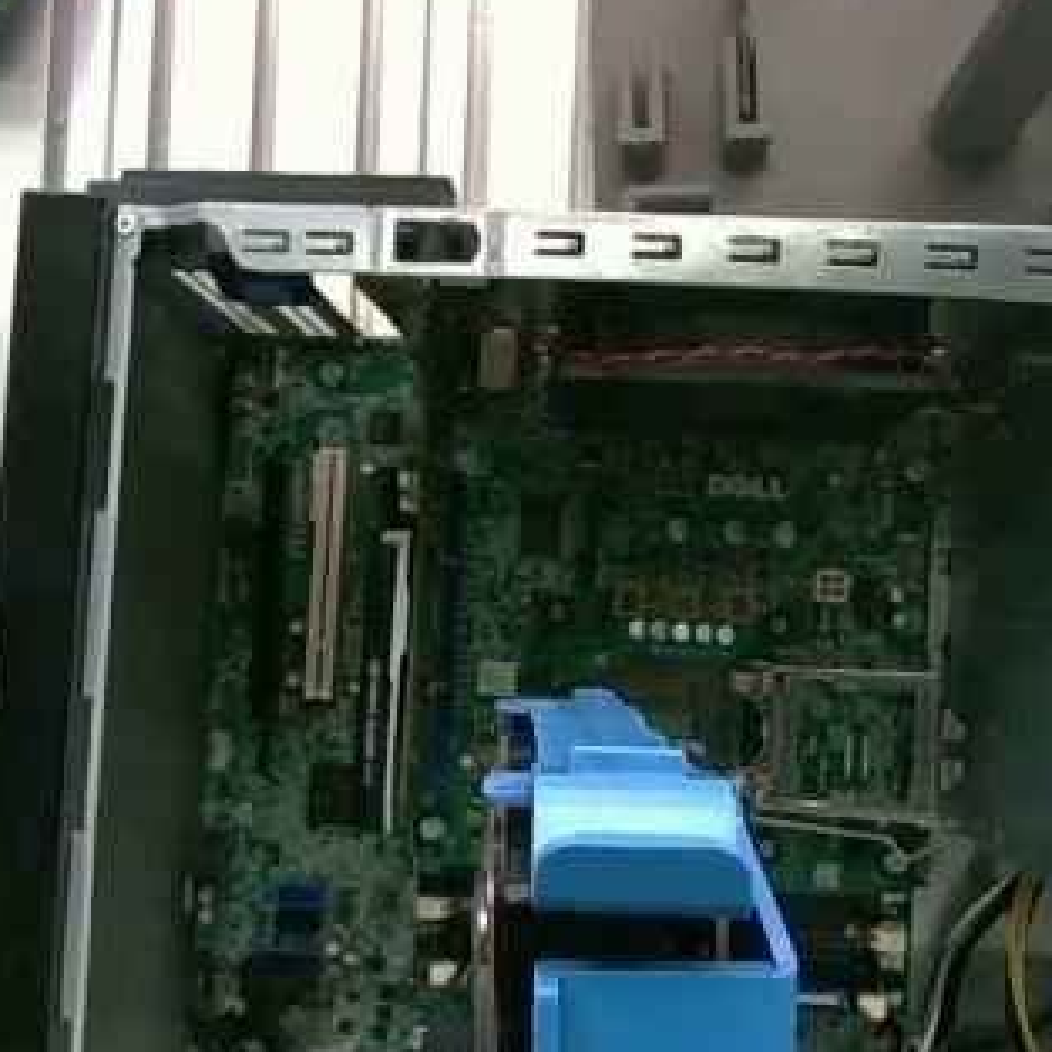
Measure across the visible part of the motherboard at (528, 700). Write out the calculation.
Real size ~ 24.4 cm
Opposite edges: (216, 677), (940, 731)
Apparent size = sqrt((940 - 216)**2 + (731 - 677)**2) = 726 px
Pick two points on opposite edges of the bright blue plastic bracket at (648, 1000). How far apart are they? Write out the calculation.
Real size ~ 2.2 cm
Opposite edges: (531, 1011), (796, 988)
Apparent size = sqrt((796 - 531)**2 + (1011 - 988)**2) = 266 px
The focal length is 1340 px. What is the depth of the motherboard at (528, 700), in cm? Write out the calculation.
Depth = focal length * real size / apparent size = 1340 * 24.4 / 726 = 45.0 cm
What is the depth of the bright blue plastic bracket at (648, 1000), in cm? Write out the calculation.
Depth = focal length * real size / apparent size = 1340 * 2.2 / 266 = 11.1 cm
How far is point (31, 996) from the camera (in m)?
0.309
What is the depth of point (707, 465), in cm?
45.5
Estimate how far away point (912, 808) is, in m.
0.423
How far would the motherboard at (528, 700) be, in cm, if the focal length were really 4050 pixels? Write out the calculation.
Depth = focal length * real size / apparent size = 4050 * 24.4 / 726 = 136.1 cm
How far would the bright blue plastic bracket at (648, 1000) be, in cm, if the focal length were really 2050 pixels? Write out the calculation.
Depth = focal length * real size / apparent size = 2050 * 2.2 / 266 = 17.0 cm
